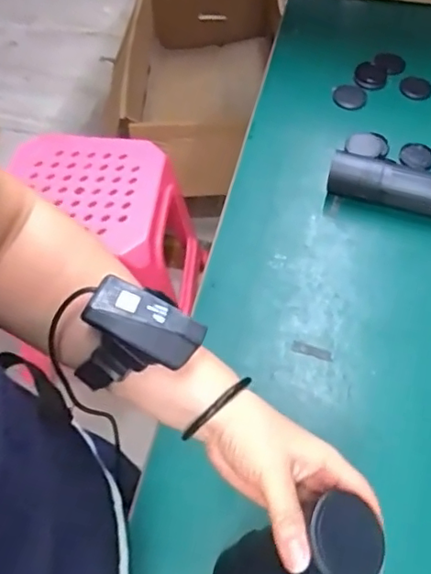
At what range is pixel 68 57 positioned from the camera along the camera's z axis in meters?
2.115

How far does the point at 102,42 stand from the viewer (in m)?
2.065

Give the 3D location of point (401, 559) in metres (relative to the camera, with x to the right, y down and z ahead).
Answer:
(0.200, 0.287, 0.611)

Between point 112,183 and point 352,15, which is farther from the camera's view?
point 112,183

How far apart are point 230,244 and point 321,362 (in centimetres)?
18.1

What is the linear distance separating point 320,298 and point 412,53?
50.8 centimetres

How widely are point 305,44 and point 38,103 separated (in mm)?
1430

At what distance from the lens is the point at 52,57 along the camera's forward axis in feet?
6.989

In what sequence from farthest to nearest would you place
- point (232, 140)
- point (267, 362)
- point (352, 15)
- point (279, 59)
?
point (232, 140), point (352, 15), point (279, 59), point (267, 362)

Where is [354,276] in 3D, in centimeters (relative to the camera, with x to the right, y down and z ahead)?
(16.5, -1.4, 64.5)

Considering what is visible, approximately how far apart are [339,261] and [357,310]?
0.067 metres

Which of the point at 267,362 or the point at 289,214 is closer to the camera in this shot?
the point at 267,362

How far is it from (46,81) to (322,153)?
64.16 inches

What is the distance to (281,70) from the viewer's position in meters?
0.832

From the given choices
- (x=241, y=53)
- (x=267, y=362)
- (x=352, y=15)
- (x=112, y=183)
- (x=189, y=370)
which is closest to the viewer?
(x=189, y=370)

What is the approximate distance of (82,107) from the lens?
1.957 meters

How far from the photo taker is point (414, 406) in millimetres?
600

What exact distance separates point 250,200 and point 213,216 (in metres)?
0.832

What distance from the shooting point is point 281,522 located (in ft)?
1.179

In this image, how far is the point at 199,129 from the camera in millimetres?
1288

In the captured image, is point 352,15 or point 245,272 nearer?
point 245,272

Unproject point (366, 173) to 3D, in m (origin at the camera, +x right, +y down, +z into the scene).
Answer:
(0.188, -0.142, 0.661)

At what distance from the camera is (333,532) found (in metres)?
0.359
